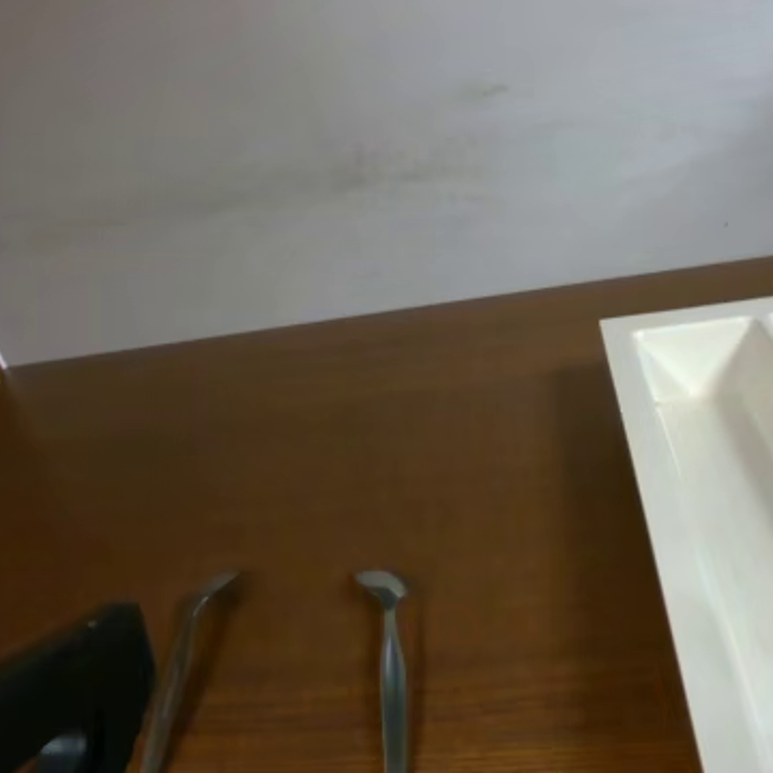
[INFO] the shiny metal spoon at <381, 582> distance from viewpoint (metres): 0.33
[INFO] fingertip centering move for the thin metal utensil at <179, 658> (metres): left by 0.14, then down by 0.18
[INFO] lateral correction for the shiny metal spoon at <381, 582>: left
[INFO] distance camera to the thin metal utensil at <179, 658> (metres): 0.32
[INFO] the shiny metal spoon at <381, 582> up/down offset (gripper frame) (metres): down by 0.16
